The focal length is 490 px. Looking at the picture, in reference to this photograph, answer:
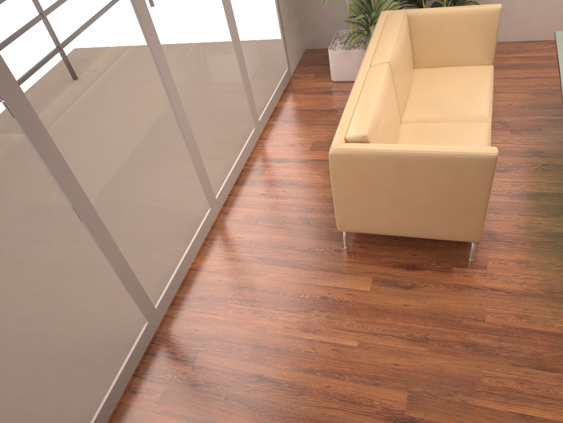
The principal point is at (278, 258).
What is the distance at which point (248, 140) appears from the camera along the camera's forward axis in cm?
408

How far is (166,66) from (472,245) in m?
2.10

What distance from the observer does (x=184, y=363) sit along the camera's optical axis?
2858 millimetres

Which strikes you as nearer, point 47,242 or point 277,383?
point 47,242

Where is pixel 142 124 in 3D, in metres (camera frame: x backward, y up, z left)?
(-2.70, 0.74, 0.76)

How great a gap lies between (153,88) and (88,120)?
23.0 inches

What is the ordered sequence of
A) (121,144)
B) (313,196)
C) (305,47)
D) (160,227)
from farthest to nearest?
1. (305,47)
2. (313,196)
3. (160,227)
4. (121,144)

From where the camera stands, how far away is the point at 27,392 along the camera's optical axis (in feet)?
6.99

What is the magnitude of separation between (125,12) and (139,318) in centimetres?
165

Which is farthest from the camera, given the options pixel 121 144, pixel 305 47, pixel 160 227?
pixel 305 47

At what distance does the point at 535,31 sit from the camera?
4.51m

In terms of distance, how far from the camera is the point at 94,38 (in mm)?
2289

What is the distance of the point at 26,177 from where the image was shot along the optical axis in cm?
201

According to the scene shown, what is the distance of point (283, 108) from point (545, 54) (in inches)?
94.7

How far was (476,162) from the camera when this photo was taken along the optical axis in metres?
2.45

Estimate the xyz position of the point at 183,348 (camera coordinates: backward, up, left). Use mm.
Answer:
(-2929, -540, 572)

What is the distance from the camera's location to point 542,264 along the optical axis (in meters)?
2.87

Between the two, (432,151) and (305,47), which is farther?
(305,47)

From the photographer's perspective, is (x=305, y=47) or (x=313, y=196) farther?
(x=305, y=47)

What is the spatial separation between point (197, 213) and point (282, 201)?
0.67 metres

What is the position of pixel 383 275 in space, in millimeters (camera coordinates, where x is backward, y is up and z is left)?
(-3027, -106, -658)

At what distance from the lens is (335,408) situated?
2.51 m

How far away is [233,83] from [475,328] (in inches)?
97.2
